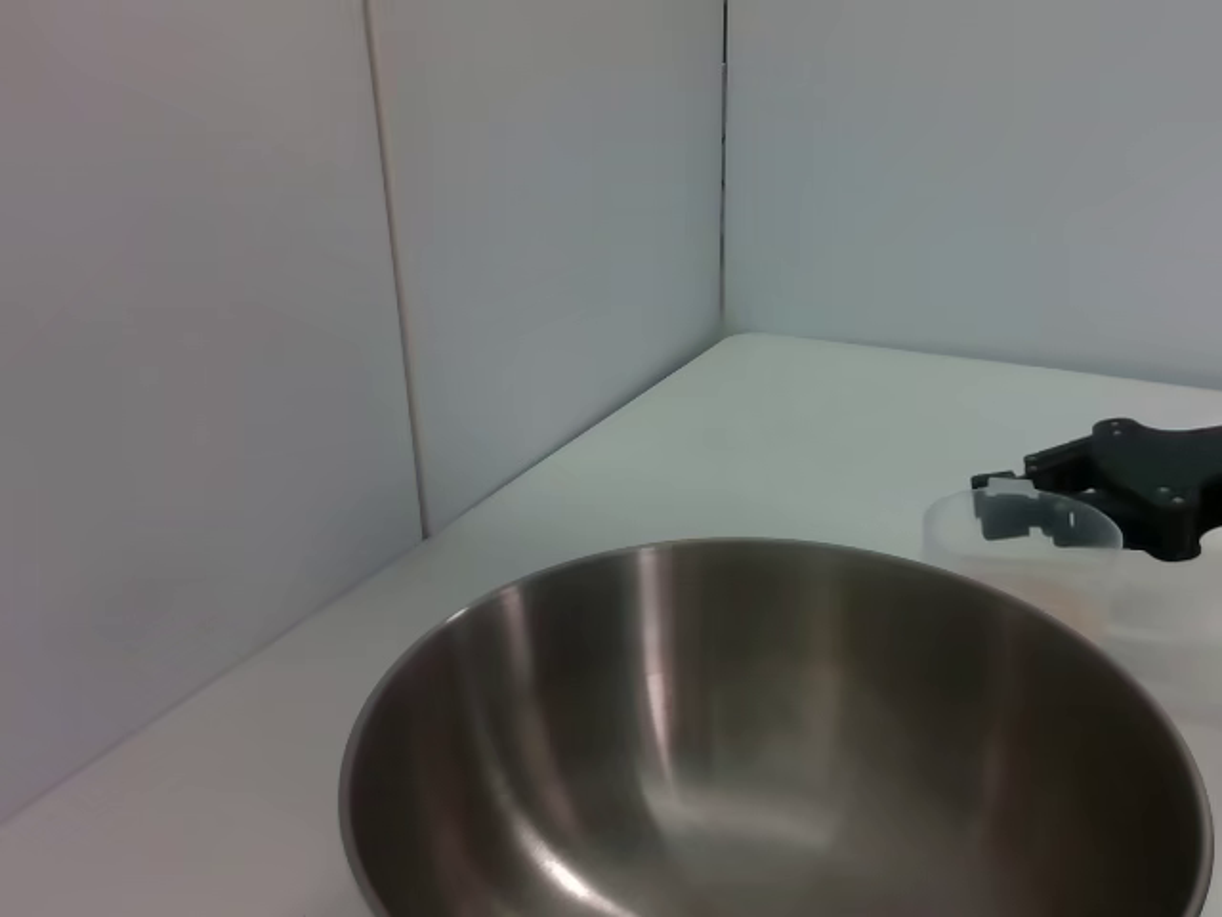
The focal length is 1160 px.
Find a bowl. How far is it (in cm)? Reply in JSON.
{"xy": [783, 734], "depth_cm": 41.6}
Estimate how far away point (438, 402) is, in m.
0.60
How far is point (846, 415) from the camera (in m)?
0.75
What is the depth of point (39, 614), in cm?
42.2
